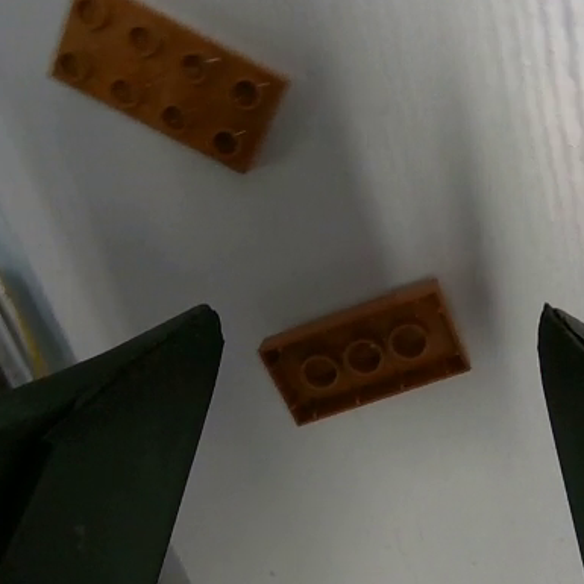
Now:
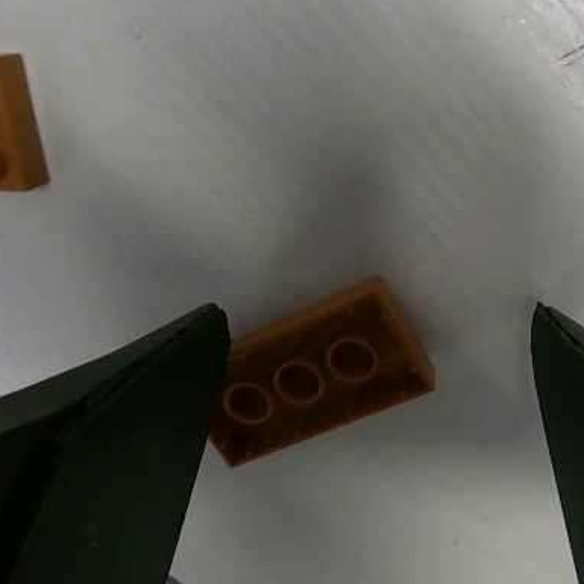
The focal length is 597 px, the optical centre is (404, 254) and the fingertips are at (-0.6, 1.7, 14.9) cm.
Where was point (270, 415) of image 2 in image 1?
[336, 383]
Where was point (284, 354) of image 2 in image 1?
[357, 333]
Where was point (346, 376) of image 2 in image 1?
[402, 356]
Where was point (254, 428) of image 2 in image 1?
[321, 394]
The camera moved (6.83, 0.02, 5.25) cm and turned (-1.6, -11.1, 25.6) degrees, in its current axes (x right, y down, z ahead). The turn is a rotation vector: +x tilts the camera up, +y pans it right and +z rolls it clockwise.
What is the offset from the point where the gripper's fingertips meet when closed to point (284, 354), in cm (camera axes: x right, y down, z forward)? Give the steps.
Match in image 1: (357, 333)
Lens distortion: small
With the camera's turn undone = (357, 333) rotated by (1.6, 11.1, -25.6) degrees = (505, 304)
Shift in x = 505 - 284 = 221 px
Pixels from centre = 505 - 404 = 101 px
Depth = (focal length * move right - pixels from centre * move ahead) / shift = (597 * 6.83 - 101 * 5.25) / 221 = (4077.51 - 530.25) / 221 = 3547.26 / 221 = 16.1 cm
Right of the camera = (x - centre x) * depth / focal length = (284 - 404) * 16.1 / 597 = -3.2 cm
Down from the camera = (y - centre y) * depth / focal length = (354 - 254) * 16.1 / 597 = 2.7 cm
Offset = (right, down, depth) - fingertips = (-3.2, 2.7, 16.1) - (-0.6, 1.7, 14.9) = (-2.6, 1.0, 1.2) cm
If I closed now, would that point be between the fingertips? maybe
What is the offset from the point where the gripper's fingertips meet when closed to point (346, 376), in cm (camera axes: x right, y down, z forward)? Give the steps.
Match in image 1: (402, 356)
Lens distortion: small
With the camera's turn undone = (402, 356) rotated by (1.6, 11.1, -25.6) degrees = (557, 307)
Shift in x = 557 - 346 = 211 px
Pixels from centre = 557 - 404 = 153 px
Depth = (focal length * move right - pixels from centre * move ahead) / shift = (597 * 6.83 - 153 * 5.25) / 211 = (4077.51 - 803.25) / 211 = 3274.26 / 211 = 15.5 cm
Right of the camera = (x - centre x) * depth / focal length = (346 - 404) * 15.5 / 597 = -1.5 cm
Down from the camera = (y - centre y) * depth / focal length = (376 - 254) * 15.5 / 597 = 3.2 cm
Offset = (right, down, depth) - fingertips = (-1.5, 3.2, 15.5) - (-0.6, 1.7, 14.9) = (-0.9, 1.5, 0.6) cm
If I closed now, would that point be between the fingertips? maybe
